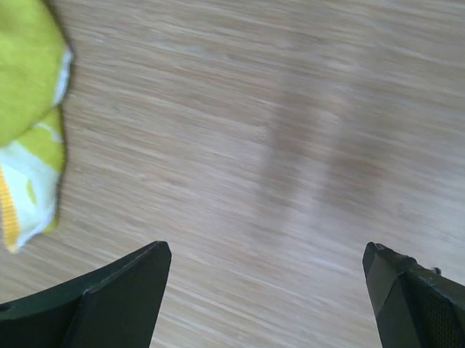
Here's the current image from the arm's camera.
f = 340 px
Input: fingertips—the yellow towel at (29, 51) distance? Tell me briefly.
Output: About 24.7 centimeters.
